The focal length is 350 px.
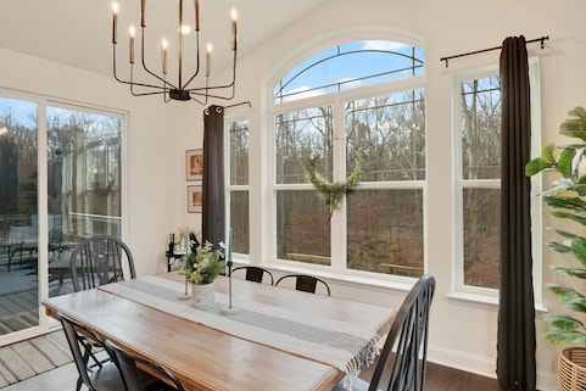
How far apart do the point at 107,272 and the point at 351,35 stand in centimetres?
300

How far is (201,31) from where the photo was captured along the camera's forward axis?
341 cm

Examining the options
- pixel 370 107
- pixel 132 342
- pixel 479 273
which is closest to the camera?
pixel 132 342

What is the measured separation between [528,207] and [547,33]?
121 centimetres

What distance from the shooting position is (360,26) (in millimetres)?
3192

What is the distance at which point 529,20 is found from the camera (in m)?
2.45

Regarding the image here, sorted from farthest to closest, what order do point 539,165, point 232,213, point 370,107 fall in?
1. point 232,213
2. point 370,107
3. point 539,165

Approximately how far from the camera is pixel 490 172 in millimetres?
2724

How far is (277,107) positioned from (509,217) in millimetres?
2455

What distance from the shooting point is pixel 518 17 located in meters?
2.49

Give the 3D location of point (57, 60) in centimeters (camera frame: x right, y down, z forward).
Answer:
(-230, -133, 342)

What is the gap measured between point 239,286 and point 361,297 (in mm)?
1259

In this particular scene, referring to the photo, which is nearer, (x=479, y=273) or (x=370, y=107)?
(x=479, y=273)

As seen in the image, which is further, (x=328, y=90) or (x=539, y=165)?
(x=328, y=90)

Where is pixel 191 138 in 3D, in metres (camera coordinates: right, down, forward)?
(-1.30, -0.74, 4.50)

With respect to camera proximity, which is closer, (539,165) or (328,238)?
(539,165)

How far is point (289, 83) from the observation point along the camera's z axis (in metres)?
3.81

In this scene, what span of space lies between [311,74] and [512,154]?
6.75 feet

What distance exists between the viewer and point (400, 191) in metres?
3.13

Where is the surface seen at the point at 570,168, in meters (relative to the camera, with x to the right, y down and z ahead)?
(1.58, -0.15, 2.00)

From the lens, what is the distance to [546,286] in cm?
242

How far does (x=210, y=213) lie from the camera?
402 centimetres

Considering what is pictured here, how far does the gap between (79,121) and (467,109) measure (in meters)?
3.82
